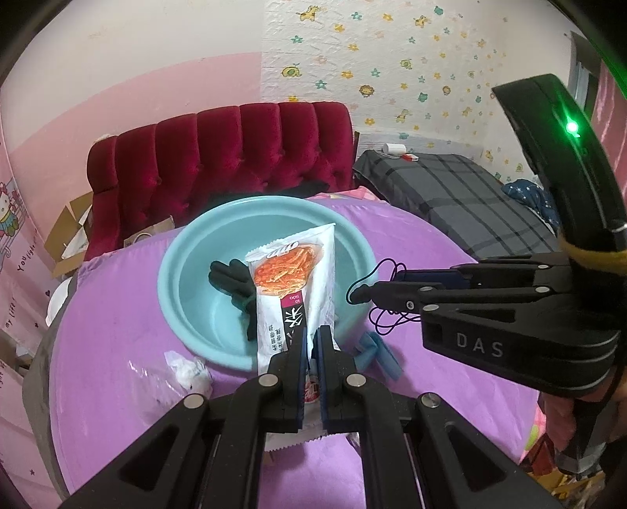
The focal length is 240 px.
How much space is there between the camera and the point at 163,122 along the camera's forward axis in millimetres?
725

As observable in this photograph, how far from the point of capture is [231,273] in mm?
336

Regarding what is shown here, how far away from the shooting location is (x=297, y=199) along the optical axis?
0.364m

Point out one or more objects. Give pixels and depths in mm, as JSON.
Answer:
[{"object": "snack packet", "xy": [292, 282], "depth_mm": 147}]

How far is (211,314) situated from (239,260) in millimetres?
97

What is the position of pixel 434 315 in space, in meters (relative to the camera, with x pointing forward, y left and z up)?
(0.083, -0.048, -0.017)

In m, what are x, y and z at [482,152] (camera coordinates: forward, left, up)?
(1.618, -1.623, 1.104)

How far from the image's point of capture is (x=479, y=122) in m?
1.382

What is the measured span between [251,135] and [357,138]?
24.38 inches

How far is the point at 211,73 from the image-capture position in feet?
2.291

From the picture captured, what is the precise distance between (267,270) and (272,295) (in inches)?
0.75

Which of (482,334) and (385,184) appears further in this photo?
(385,184)

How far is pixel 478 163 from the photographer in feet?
5.494

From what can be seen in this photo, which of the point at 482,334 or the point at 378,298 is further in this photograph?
the point at 378,298

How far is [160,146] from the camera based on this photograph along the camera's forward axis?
28.80 inches

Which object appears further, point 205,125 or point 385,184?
point 385,184

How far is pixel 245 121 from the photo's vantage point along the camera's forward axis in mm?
837

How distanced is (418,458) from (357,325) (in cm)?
18.2
